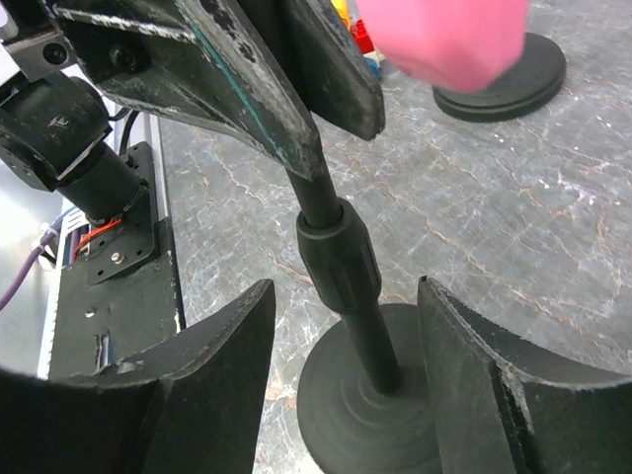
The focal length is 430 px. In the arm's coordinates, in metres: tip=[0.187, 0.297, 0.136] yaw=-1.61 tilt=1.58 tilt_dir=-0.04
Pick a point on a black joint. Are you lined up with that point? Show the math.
Black joint: pixel (336, 247)
Where the gripper would land if lowered straight down: (345, 286)
Offset right in the picture ≈ 0.004 m
Offset up in the picture ≈ -0.001 m
Picture right, in the arm's axes = (cos(yaw), sin(yaw)) = (cos(-1.61), sin(-1.61)) = (-0.039, -0.999)
Picture up, in the arm's axes = (-sin(yaw), cos(yaw)) = (0.999, -0.039)
Move = offset right × picture right + offset up × picture up = 0.004 × (-0.039, -0.999) + (-0.001) × (0.999, -0.039) = (-0.001, -0.004) m
Goal = tip + move = (0.187, 0.297) + (-0.001, -0.004) = (0.186, 0.293) m
Length of the move = √((-0.001)² + (-0.004)²) = 0.004 m
Lined up (within 0.02 m)? 0.004 < 0.02, so yes
